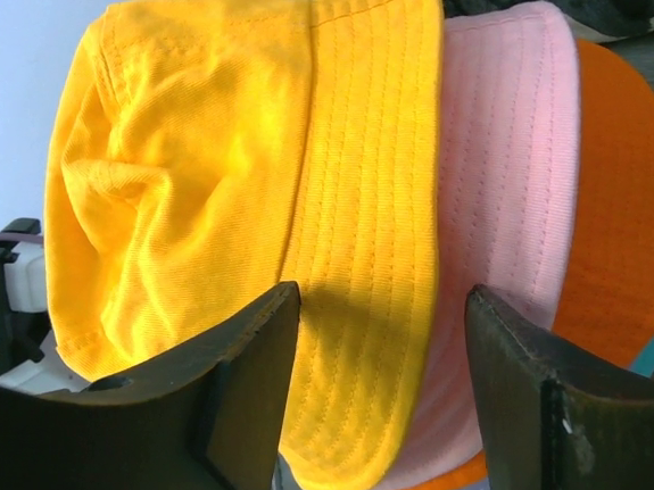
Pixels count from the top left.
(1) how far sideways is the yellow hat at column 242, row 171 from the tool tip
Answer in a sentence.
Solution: Measured left/right from the fingertips, the yellow hat at column 242, row 171 sits 0.045m to the left.
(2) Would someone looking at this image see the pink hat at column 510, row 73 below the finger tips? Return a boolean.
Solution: False.
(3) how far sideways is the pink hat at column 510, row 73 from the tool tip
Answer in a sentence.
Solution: Measured left/right from the fingertips, the pink hat at column 510, row 73 sits 0.041m to the right.
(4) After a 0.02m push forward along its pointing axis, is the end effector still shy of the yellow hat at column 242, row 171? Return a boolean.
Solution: True
